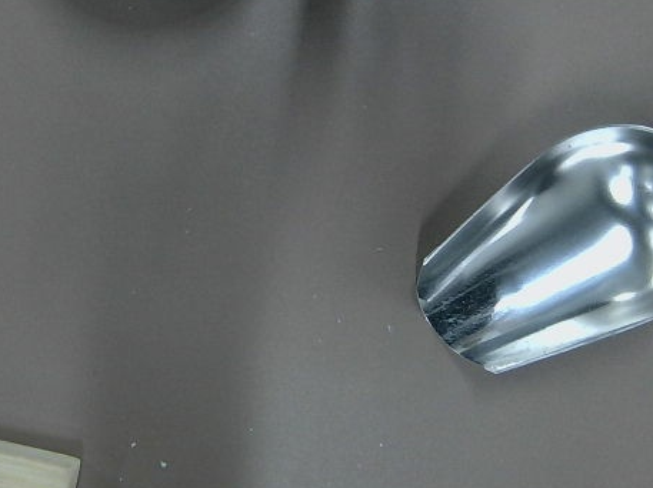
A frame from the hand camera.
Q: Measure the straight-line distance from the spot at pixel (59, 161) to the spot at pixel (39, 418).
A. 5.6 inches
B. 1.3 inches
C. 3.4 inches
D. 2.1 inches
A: A.
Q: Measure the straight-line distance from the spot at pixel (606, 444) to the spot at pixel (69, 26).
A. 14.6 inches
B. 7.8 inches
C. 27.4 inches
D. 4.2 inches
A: A.
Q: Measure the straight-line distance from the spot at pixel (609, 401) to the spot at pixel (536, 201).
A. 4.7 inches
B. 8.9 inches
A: A.
